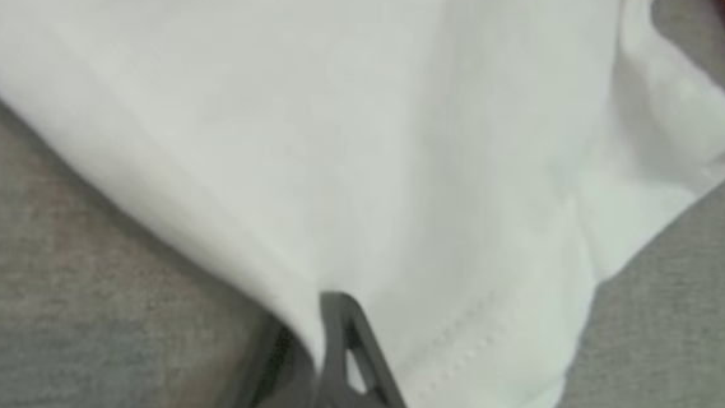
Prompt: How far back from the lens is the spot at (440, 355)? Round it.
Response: 10 centimetres

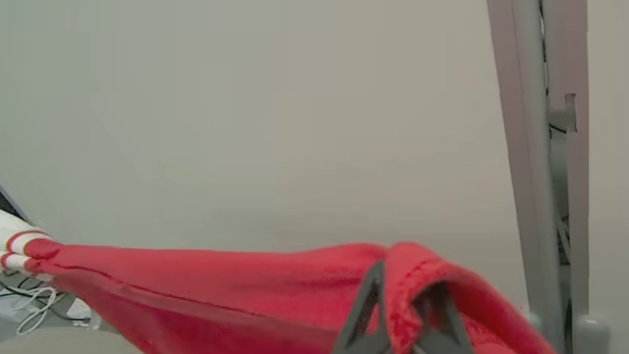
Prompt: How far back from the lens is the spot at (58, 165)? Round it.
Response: 76 centimetres

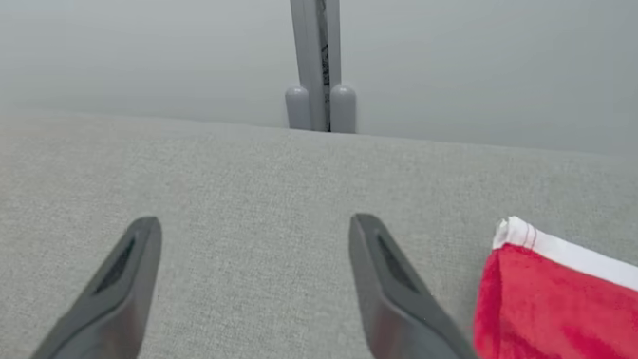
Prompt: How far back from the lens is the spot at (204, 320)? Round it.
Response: 32 centimetres

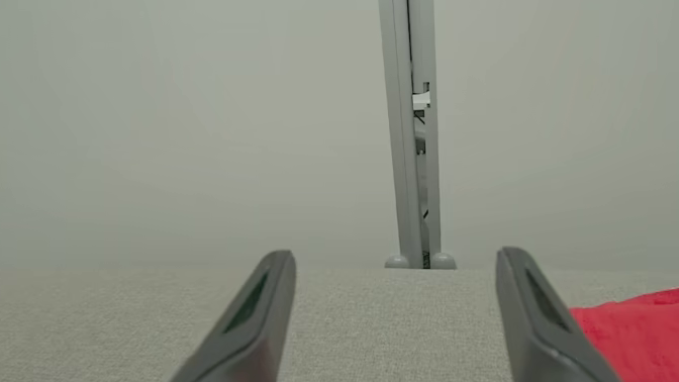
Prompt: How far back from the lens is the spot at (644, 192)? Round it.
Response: 65 centimetres

